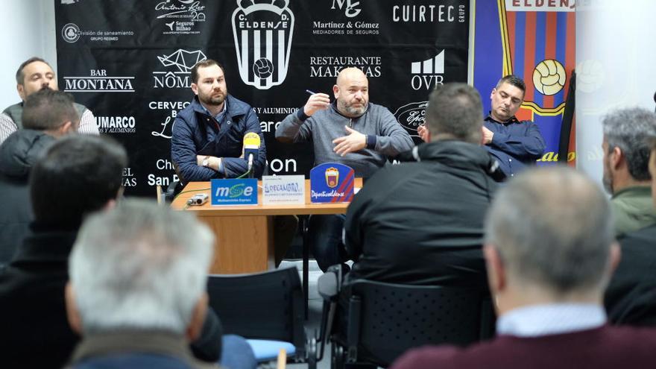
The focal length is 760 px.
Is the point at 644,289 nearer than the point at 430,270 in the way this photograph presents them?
Yes

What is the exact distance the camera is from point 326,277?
2.69 m

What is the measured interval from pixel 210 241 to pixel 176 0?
4.69 metres

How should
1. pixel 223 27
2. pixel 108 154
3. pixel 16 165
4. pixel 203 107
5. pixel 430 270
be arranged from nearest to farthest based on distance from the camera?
pixel 108 154
pixel 430 270
pixel 16 165
pixel 203 107
pixel 223 27

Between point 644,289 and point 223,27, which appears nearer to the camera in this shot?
point 644,289

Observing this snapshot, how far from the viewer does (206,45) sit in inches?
222

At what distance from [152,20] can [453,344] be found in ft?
13.2

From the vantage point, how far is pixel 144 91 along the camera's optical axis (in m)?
5.66

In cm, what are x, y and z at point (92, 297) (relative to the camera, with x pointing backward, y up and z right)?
(-113, -17, -35)

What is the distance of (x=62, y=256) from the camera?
1.69m

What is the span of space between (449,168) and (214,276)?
0.85 meters

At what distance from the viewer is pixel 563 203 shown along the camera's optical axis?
3.81 ft

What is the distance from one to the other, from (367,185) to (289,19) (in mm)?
3333

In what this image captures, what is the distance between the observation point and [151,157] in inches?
225

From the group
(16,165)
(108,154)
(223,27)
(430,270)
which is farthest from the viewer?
(223,27)

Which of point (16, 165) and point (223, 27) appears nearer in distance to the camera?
point (16, 165)

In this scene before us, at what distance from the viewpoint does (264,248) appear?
3.78m

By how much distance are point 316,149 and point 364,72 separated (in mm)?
1180

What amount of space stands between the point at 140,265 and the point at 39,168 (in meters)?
0.79

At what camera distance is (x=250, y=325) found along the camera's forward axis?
102 inches

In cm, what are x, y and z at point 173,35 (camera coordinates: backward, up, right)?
(-565, 110, -114)

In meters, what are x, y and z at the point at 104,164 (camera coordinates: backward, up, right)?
(-1.83, 0.05, -0.54)

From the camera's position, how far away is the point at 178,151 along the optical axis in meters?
4.65
